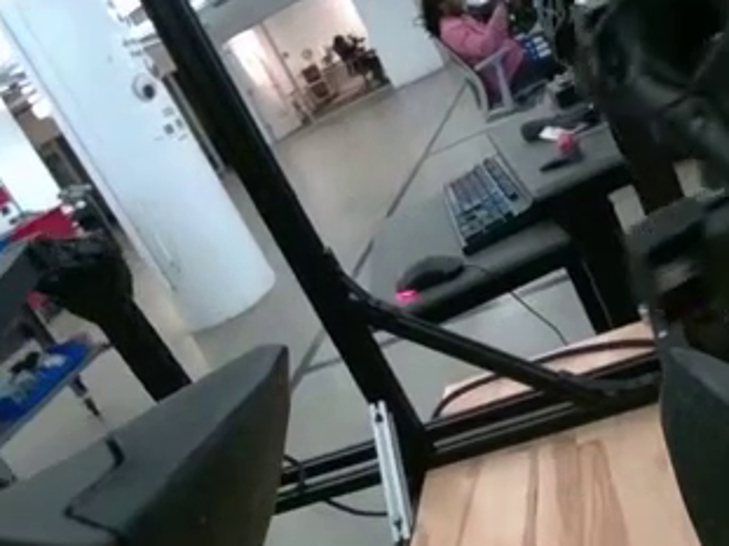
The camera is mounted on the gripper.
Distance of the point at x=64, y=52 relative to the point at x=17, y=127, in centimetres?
The distance is about 117.0 centimetres.
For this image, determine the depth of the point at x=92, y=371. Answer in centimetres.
The depth is 471.8 centimetres.
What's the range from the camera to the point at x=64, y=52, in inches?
Maybe 169.0 inches.
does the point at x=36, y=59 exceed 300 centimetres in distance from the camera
yes
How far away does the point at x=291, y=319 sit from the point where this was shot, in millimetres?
It's about 4439 millimetres away.
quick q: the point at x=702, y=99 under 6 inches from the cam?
no
